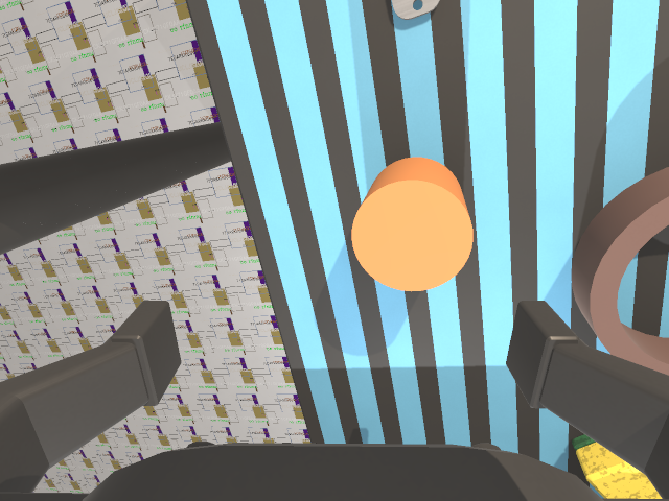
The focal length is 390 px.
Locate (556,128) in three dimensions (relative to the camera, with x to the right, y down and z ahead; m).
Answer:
(0.093, -0.051, 0.165)

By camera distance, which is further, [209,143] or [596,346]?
[209,143]

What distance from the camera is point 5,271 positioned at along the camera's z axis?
4.494 feet

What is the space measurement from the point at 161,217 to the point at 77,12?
0.54 meters

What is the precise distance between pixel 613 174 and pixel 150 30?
107.9 centimetres

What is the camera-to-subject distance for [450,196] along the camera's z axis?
0.14 meters

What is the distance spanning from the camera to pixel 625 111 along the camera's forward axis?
0.516ft

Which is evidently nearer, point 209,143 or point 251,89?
point 251,89

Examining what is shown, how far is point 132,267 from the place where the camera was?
124.1 cm

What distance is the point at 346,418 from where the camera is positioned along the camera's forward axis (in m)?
0.25

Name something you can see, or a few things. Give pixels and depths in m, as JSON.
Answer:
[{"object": "cylinder", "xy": [413, 225], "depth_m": 0.146}]

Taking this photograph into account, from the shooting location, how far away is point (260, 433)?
1411mm

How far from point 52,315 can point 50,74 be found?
825 millimetres

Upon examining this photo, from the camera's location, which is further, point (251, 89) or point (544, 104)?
point (251, 89)

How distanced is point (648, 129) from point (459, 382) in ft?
0.49

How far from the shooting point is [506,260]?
191 millimetres

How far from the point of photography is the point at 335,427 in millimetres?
258

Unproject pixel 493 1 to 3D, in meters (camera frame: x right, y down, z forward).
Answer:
(0.062, -0.096, 0.153)
